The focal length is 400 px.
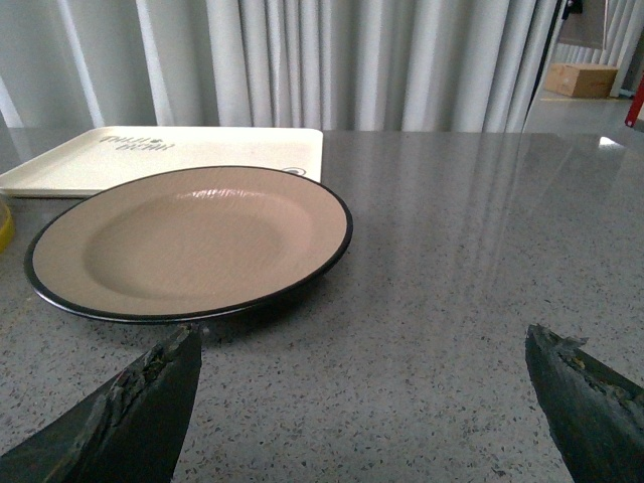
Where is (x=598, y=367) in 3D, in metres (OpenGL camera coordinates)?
(0.056, -0.025, -0.081)

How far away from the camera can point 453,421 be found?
209 mm

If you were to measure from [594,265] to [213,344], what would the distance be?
12.55 inches

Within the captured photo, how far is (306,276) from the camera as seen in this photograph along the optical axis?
0.239 metres

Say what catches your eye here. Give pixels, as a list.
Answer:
- cardboard box [583,77]

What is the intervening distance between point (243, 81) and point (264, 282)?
20.64 inches

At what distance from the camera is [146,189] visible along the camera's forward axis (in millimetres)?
355

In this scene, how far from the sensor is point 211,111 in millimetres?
732

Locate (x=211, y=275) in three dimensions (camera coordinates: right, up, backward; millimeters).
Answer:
(-80, -21, -290)

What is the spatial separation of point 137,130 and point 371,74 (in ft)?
1.357

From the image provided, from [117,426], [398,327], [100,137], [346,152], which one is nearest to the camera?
[117,426]

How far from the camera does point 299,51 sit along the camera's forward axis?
65.0 centimetres

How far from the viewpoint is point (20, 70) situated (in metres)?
0.693

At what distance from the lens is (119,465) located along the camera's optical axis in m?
0.069

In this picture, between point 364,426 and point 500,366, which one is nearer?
point 364,426

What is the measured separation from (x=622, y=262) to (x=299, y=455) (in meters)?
0.326

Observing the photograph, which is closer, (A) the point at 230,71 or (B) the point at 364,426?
(B) the point at 364,426

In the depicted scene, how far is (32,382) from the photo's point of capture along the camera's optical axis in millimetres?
228
